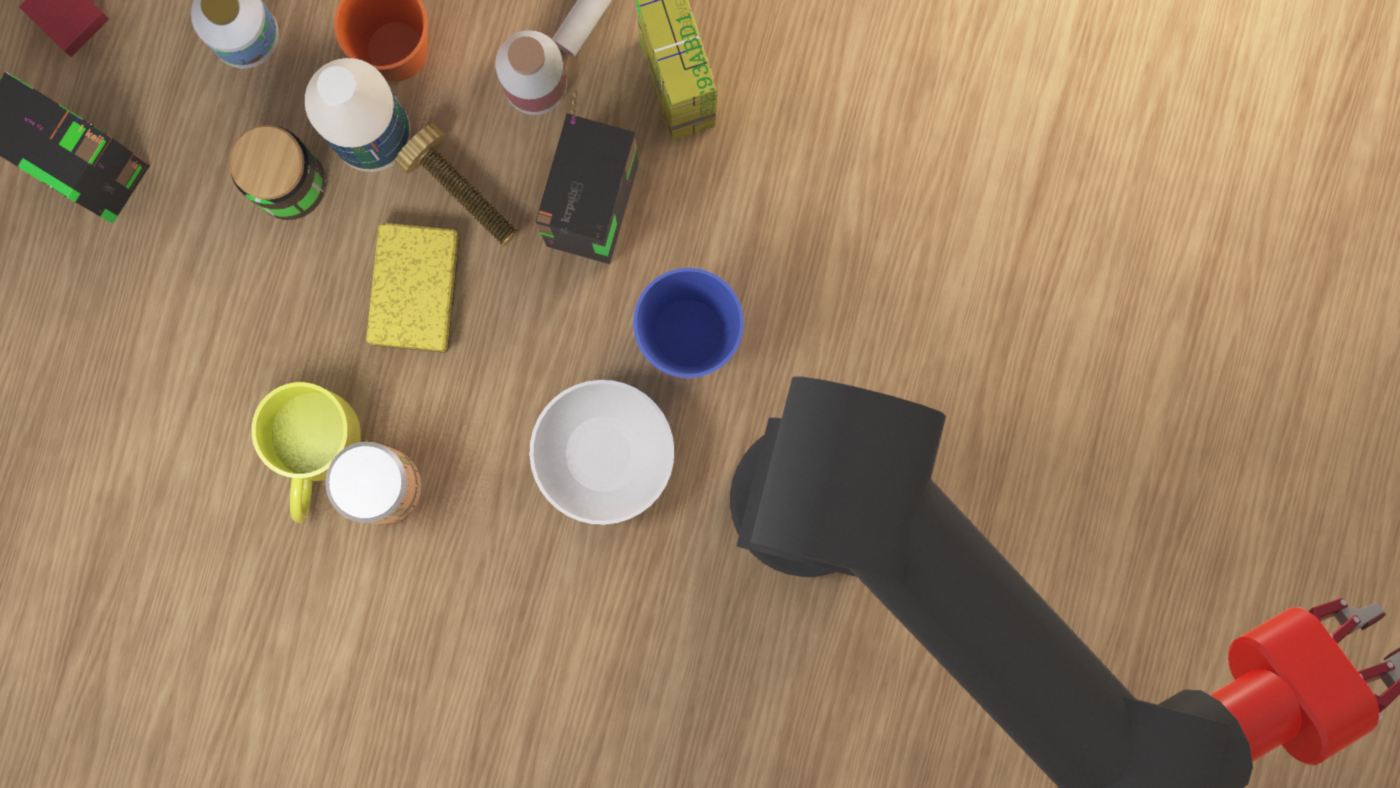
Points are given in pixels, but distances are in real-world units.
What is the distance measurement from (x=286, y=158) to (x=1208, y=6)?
2.649 ft

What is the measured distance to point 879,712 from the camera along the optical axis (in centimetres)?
218.5

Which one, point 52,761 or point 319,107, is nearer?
point 319,107

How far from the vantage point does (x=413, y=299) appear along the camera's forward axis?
2.17 m

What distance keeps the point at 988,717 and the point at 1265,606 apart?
0.26 metres

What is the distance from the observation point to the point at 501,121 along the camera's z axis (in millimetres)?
2216

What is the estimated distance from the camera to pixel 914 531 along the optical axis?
5.239ft

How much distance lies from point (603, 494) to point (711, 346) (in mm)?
158

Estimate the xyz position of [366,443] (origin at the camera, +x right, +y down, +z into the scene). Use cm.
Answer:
(-27.2, 4.0, 207.7)

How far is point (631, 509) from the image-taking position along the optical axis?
2.16m

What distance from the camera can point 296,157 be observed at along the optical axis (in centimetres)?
208.3

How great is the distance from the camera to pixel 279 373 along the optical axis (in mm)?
2201

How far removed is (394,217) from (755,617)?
0.47 m

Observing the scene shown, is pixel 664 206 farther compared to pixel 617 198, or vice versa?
pixel 664 206

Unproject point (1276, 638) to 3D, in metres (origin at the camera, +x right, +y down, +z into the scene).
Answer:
(0.399, 0.169, 1.765)

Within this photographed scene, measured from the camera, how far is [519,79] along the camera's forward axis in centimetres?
211.2
